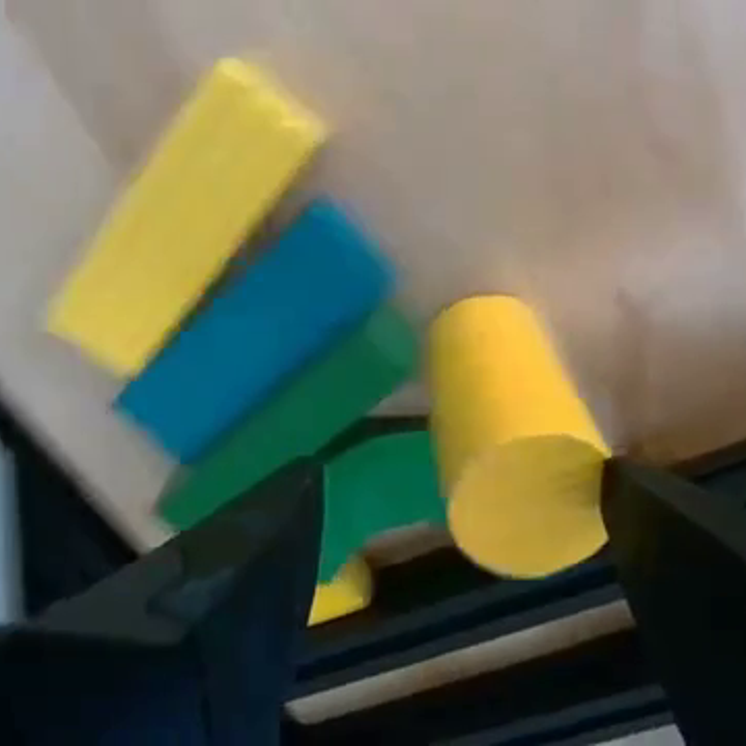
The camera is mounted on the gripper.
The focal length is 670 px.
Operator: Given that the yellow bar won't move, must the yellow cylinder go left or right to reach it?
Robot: left
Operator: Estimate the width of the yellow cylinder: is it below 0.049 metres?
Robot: yes
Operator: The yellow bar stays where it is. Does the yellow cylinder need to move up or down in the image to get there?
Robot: up
